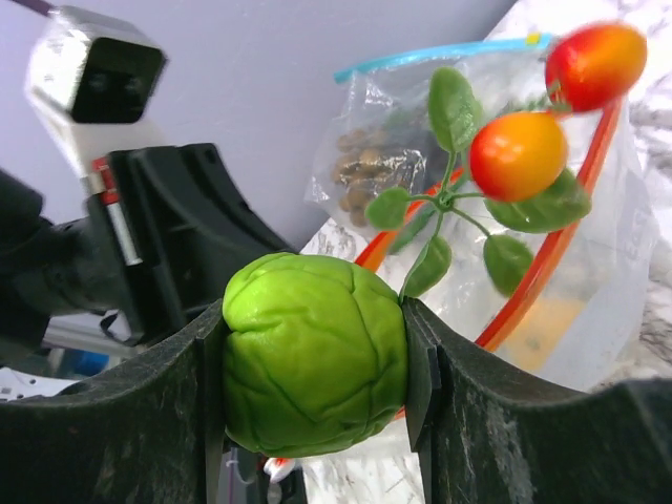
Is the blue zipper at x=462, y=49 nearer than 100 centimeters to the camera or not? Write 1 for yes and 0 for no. 1
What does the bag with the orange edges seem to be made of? Clear plastic
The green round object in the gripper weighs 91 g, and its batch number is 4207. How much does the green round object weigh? The green round object weighs 91 g.
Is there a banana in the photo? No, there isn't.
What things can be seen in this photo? A green round object, two small red-orange fruits with leaves, zip bags, and black gripper parts
